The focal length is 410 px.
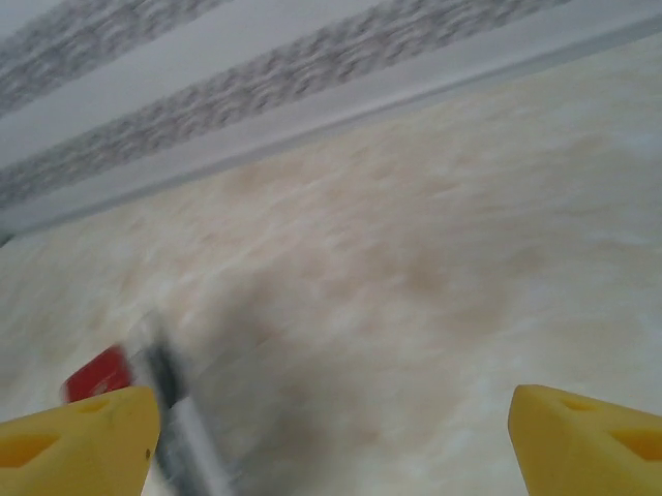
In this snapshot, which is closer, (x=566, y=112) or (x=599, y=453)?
(x=599, y=453)

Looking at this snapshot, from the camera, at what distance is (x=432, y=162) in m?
0.415

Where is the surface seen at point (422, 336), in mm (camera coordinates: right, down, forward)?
(73, 67, 325)

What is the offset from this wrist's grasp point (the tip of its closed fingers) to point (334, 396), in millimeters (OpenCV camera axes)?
(2, 82, 237)

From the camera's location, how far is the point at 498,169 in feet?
1.237

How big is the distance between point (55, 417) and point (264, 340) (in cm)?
31.7

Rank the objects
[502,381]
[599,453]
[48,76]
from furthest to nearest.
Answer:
1. [48,76]
2. [502,381]
3. [599,453]

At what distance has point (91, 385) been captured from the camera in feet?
1.408

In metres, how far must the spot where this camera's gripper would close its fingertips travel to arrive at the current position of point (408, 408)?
0.230

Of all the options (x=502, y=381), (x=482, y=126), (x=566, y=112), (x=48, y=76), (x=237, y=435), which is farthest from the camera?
(x=48, y=76)

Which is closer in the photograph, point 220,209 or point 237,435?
point 237,435

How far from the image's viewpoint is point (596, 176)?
1.094 ft

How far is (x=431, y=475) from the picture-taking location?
0.272 metres

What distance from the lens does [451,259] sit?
34.9cm

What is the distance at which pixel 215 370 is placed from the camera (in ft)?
1.289

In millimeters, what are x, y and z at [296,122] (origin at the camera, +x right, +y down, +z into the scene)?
(-46, -171, 534)

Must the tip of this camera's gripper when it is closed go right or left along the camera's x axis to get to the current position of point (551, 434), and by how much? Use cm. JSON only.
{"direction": "right", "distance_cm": 4.2}

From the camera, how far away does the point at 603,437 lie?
67mm

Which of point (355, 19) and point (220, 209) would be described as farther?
point (220, 209)

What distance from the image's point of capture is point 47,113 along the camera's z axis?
0.553 meters

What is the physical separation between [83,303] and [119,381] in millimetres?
187

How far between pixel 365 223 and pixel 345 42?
20.8 centimetres

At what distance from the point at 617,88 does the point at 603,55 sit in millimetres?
51

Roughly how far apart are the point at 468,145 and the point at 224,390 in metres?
0.336

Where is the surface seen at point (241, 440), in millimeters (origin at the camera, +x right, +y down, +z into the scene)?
(-76, 160, 343)

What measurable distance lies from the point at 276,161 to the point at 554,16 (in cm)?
34.2

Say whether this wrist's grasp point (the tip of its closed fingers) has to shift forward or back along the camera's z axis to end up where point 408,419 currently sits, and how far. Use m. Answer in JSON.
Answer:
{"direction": "forward", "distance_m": 0.204}
